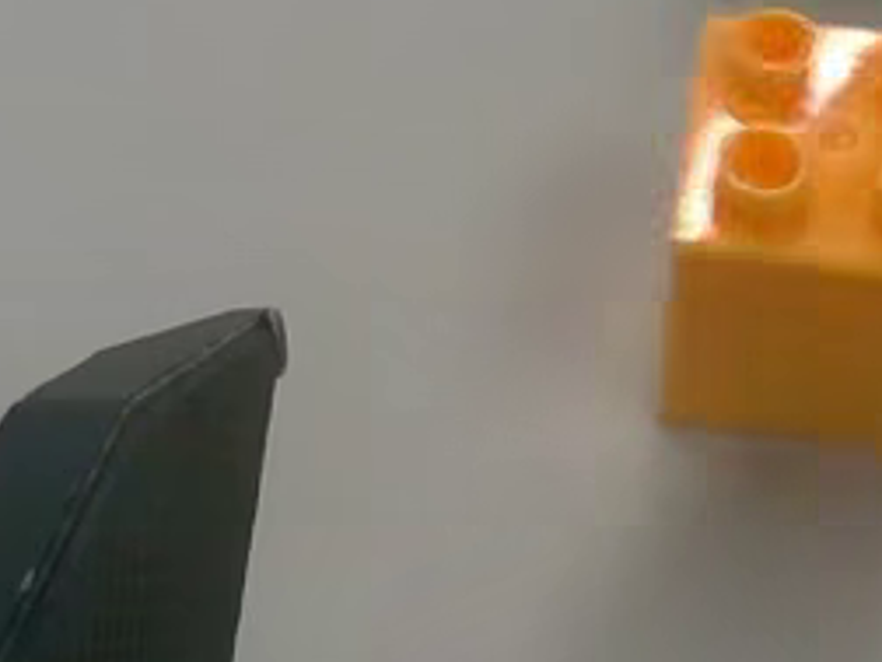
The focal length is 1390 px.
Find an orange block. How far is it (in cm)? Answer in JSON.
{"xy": [841, 218], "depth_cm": 13.3}
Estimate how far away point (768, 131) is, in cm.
13.4
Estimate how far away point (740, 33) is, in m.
0.14
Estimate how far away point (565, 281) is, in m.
0.17
